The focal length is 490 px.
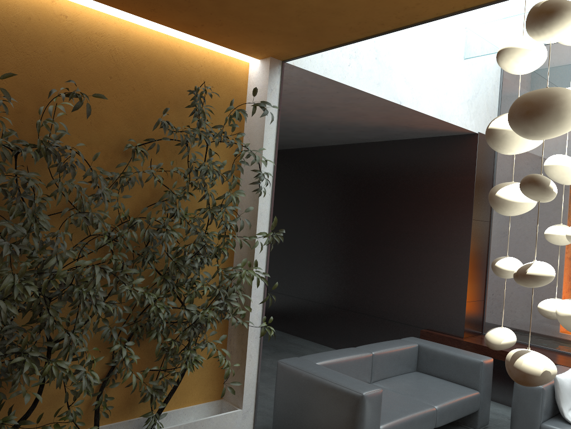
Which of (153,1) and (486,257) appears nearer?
(153,1)

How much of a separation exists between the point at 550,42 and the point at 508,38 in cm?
457

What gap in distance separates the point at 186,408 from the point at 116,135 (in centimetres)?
198

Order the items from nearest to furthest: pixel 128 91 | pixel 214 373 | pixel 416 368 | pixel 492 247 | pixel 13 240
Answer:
pixel 13 240, pixel 128 91, pixel 214 373, pixel 416 368, pixel 492 247

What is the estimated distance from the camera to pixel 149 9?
9.75ft

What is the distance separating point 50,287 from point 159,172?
103cm

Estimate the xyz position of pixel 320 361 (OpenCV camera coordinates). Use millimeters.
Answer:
(295, 1221, 4125)

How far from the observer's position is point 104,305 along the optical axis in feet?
8.81

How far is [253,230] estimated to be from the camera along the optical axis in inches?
144

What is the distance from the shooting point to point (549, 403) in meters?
3.95

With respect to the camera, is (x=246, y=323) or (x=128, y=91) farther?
(x=246, y=323)

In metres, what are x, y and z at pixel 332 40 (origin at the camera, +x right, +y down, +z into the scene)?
(0.30, -1.14, 3.24)

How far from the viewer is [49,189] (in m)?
2.90

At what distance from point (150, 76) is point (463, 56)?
147 inches

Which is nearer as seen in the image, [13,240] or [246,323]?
[13,240]

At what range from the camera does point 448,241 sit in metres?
5.97

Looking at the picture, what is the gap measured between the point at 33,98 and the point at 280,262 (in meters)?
5.72

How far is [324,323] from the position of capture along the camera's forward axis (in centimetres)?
739

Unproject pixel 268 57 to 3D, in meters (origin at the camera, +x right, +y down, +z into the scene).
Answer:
(-0.13, -1.16, 3.67)

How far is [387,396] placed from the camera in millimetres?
4167

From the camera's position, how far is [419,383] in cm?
460

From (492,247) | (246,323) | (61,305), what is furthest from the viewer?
(492,247)

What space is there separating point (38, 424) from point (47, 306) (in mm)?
891
